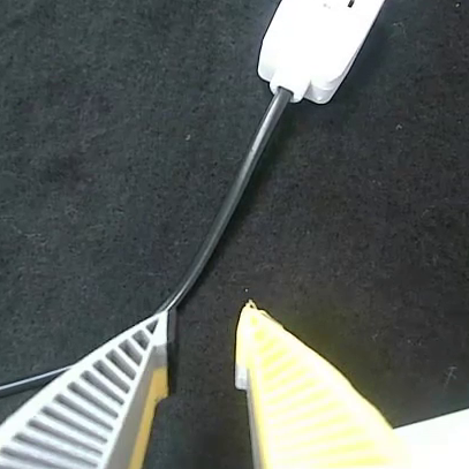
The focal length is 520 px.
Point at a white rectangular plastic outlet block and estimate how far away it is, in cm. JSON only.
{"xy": [325, 17], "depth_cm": 17.1}
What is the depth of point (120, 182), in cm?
17.0
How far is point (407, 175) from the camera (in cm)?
17.5
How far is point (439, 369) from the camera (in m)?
0.156
